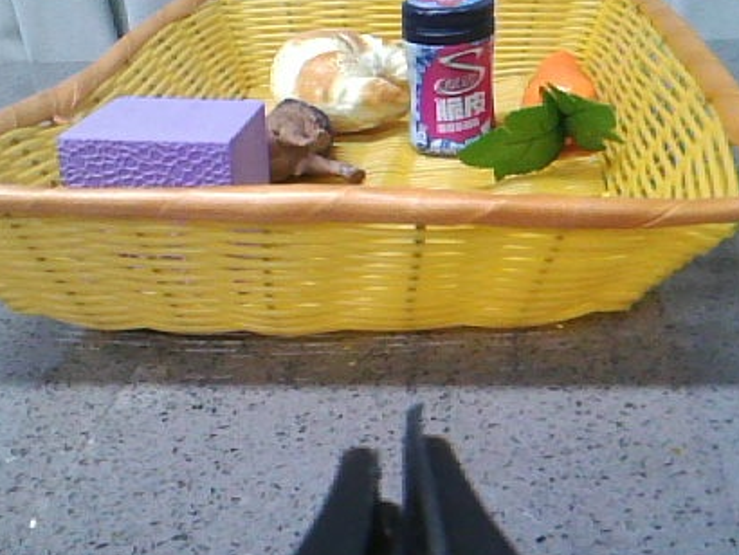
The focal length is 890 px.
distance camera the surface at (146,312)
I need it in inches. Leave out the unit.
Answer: 11.7
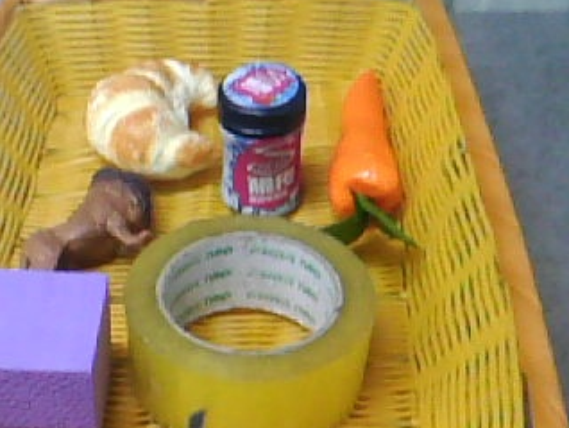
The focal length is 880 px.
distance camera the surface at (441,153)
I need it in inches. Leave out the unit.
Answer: 19.2
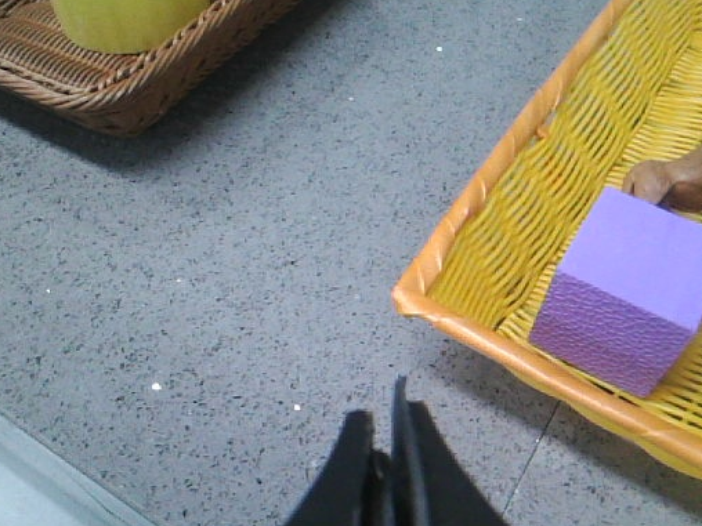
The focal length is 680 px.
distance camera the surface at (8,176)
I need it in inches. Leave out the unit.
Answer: 17.7
